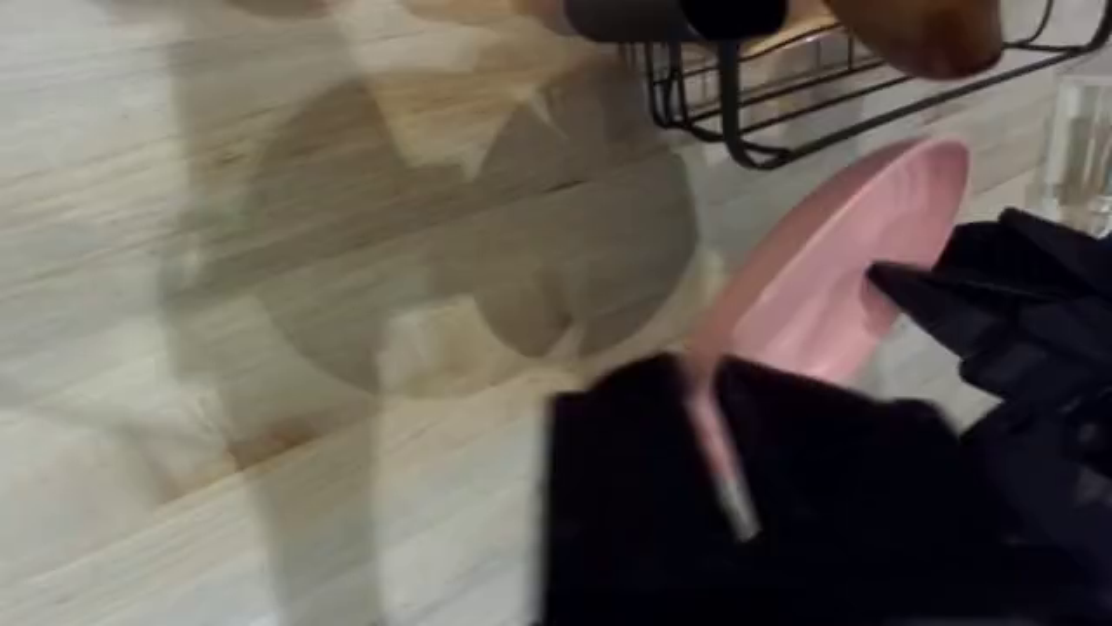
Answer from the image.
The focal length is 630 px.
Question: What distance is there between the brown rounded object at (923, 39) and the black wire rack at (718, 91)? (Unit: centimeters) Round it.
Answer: I'd say 28 cm.

